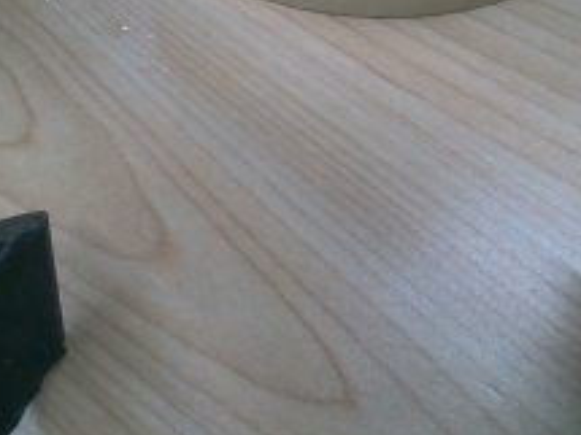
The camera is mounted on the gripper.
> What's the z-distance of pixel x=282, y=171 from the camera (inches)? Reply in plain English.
It's roughly 4.3 in from the lens.
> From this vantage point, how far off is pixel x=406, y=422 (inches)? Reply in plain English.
Approximately 3.6 in.
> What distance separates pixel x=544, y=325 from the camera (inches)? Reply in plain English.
Approximately 3.8 in.
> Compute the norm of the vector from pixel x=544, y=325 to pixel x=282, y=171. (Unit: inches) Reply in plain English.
It comes to 2.1 in.
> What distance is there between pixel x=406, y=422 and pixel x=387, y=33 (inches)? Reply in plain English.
My estimate is 3.0 in.
